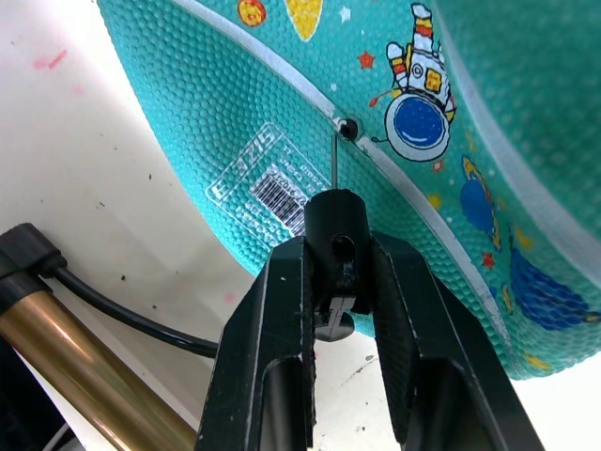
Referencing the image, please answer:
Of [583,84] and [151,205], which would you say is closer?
[583,84]

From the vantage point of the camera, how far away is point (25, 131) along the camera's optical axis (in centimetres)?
22.1

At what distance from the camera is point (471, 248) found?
98mm

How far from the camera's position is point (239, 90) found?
0.382ft

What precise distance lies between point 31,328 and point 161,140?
13.3 centimetres

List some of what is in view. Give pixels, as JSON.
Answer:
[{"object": "needle", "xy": [333, 164]}]

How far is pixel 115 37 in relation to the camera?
107mm

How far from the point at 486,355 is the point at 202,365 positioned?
0.589 feet

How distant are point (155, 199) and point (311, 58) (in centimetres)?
13.7

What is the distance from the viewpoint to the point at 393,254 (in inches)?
3.29

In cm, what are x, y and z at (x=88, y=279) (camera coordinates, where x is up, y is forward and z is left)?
(-3.4, 21.5, 12.5)

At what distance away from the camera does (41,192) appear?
0.720 ft

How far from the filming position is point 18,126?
0.726ft

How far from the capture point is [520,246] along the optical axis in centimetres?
6.6

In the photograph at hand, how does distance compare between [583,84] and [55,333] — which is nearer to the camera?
[583,84]

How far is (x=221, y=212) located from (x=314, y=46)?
6.1 cm

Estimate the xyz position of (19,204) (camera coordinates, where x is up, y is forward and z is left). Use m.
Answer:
(0.011, 0.222, 0.172)

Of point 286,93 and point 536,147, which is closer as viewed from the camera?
point 536,147
